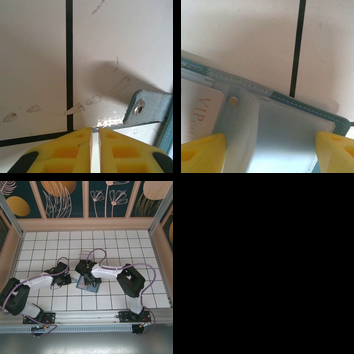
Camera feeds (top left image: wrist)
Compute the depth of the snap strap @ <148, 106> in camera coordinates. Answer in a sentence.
In this image, the depth of the snap strap @ <148, 106> is roughly 114mm.
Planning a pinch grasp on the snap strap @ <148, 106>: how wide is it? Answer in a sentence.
For the snap strap @ <148, 106>, the width is 23mm.
